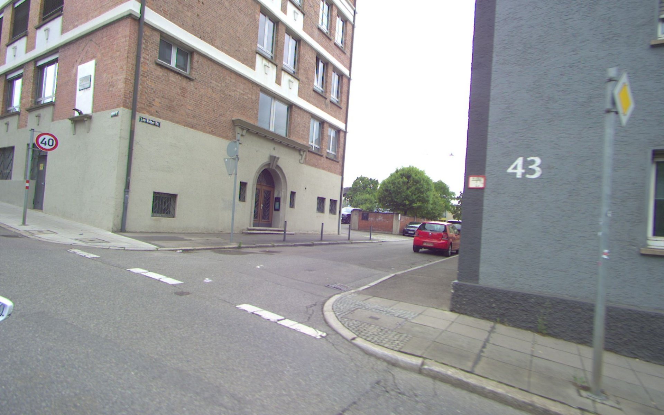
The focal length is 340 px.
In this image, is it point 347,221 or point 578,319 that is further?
point 347,221

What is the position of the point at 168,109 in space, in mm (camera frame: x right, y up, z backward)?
(-6165, 3871, -12774)

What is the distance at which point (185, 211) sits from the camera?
13549 mm

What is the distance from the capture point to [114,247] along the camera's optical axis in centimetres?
905

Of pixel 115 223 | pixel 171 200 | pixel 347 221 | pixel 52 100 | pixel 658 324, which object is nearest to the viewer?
pixel 658 324

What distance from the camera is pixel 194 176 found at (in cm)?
1382

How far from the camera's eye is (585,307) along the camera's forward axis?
4.65m

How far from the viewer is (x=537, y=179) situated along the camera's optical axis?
5.09m

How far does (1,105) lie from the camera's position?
17.7 meters

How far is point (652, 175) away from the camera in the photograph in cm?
445

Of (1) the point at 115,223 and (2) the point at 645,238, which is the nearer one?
(2) the point at 645,238

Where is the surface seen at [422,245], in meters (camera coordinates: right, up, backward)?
(3.93, -1.20, -15.10)

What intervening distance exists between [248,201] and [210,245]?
17.5 ft

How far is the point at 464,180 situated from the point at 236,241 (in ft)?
31.2

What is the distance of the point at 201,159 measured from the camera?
553 inches

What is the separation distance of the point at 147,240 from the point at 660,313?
11.8m

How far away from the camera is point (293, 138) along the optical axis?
1914 cm

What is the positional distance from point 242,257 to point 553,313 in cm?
753

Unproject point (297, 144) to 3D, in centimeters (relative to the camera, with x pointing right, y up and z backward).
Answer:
(-201, 384, -1892)

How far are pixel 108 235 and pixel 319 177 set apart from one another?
41.9ft

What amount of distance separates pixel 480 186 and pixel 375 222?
2651cm

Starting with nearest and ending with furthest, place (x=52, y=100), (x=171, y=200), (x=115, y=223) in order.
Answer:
(x=115, y=223), (x=171, y=200), (x=52, y=100)

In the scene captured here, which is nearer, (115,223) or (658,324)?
(658,324)
